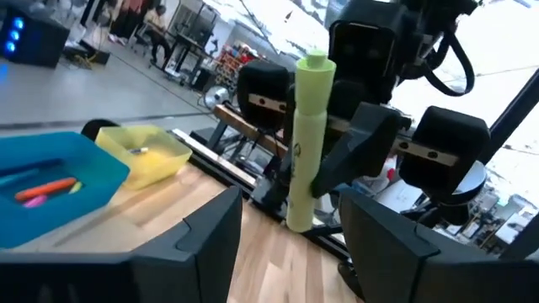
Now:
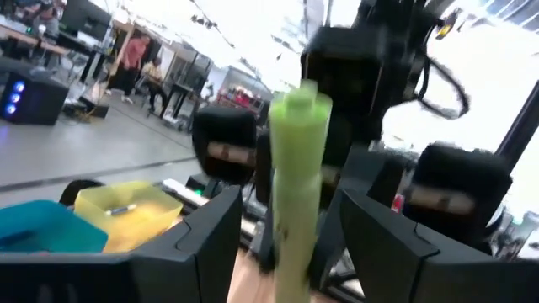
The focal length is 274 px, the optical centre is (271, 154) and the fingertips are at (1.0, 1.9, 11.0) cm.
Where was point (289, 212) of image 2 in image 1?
[303, 133]
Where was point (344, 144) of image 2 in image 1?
[357, 96]
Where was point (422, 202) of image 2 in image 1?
[414, 153]
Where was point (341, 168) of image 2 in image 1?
[349, 120]
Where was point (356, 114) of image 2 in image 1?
[370, 77]
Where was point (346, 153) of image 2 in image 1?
[356, 106]
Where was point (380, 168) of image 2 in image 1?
[381, 121]
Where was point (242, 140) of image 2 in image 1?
[275, 94]
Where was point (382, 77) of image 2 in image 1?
[395, 46]
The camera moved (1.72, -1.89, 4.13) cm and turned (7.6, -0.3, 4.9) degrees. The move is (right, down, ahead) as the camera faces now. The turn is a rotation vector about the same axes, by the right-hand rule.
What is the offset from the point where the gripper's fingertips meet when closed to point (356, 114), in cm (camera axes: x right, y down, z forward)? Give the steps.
In image 1: (370, 77)
Lens distortion: small, but there's too little parallax to triangulate reliably
Depth ~ 18.0 cm
Right of the camera = (x - centre x) * depth / focal length = (356 - 271) * 18.0 / 274 = 5.6 cm
Down from the camera = (y - centre y) * depth / focal length = (114 - 154) * 18.0 / 274 = -2.6 cm
From the fingertips = (right, down, depth) - fingertips = (5.6, -2.6, 18.0) - (1.0, 1.9, 11.0) = (4.6, -4.5, 7.0) cm
Between the fingers? no
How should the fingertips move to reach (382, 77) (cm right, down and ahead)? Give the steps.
In image 1: (395, 46)
Lens distortion: small
With the camera's turn undone = (395, 46) rotated by (-7.6, 0.3, -4.9) degrees = (383, 76)
Shift in x = 383 - 382 = 1 px, too small to triangulate
Depth ~ 16.0 cm
Right of the camera = (x - centre x) * depth / focal length = (382 - 271) * 16.0 / 274 = 6.5 cm
Down from the camera = (y - centre y) * depth / focal length = (77 - 154) * 16.0 / 274 = -4.5 cm
From the fingertips = (right, down, depth) - fingertips = (6.5, -4.5, 16.0) - (1.0, 1.9, 11.0) = (5.5, -6.4, 5.0) cm
Between the fingers? no
